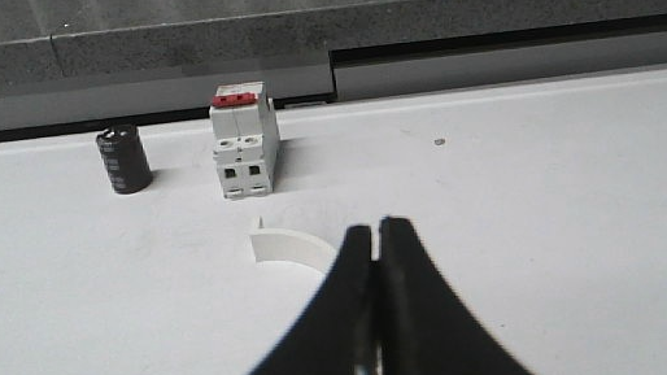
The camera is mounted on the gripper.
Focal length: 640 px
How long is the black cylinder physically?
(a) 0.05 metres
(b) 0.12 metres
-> (a) 0.05 metres
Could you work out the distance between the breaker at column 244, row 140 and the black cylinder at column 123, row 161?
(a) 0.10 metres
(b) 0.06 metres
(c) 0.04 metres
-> (a) 0.10 metres
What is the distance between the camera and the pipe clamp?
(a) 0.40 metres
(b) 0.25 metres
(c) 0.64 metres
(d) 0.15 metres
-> (a) 0.40 metres
